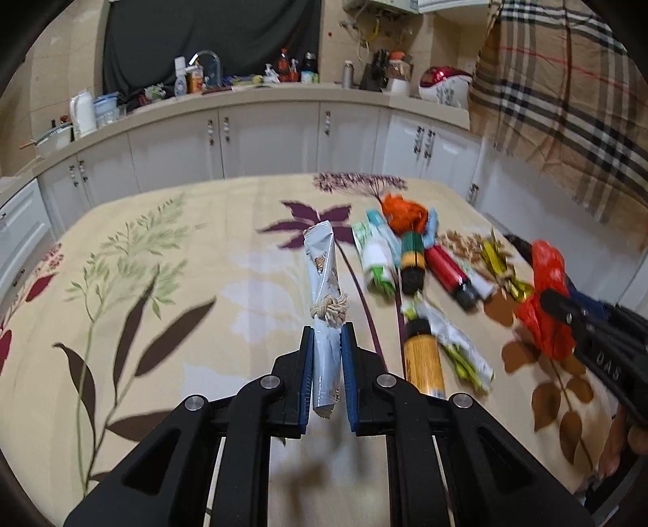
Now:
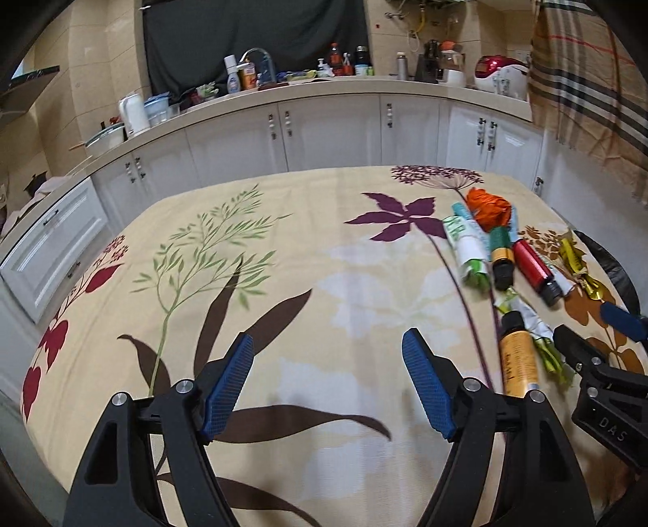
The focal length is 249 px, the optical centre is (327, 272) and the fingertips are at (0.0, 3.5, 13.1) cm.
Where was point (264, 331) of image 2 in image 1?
[170, 338]
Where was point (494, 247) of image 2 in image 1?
[404, 253]
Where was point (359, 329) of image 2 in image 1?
[257, 335]
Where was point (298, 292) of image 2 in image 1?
[202, 300]
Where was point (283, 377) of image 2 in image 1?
[185, 380]
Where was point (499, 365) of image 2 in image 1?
[401, 369]
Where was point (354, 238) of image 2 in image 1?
[262, 246]
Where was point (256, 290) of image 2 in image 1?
[167, 299]
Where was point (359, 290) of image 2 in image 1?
[261, 297]
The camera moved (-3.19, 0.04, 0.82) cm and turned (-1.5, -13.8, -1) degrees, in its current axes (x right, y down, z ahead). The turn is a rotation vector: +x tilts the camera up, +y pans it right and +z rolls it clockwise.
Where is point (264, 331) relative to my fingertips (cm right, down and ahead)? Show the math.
Match in image 1: (170, 338)
Lens distortion: too large to triangulate
Depth by eye ≈ 17.4 cm
Right of the camera ≈ -4.6 cm
Down from the camera ≈ 4.3 cm
Offset = (right, down, depth) - fingertips = (-4.6, 4.3, 17.4) - (0.0, 3.5, 13.1) = (-4.6, 0.8, 4.3) cm
Between the fingers? no
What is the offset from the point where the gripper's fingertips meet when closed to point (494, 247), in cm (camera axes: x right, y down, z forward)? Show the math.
Match in image 1: (404, 253)
Lens distortion: too large to triangulate
Depth by eye ≈ 19.4 cm
Right of the camera ≈ 15.6 cm
Down from the camera ≈ -2.3 cm
Offset = (right, down, depth) - fingertips = (15.6, -2.3, 19.4) - (0.0, 3.5, 13.1) = (15.6, -5.8, 6.3) cm
Between the fingers? no
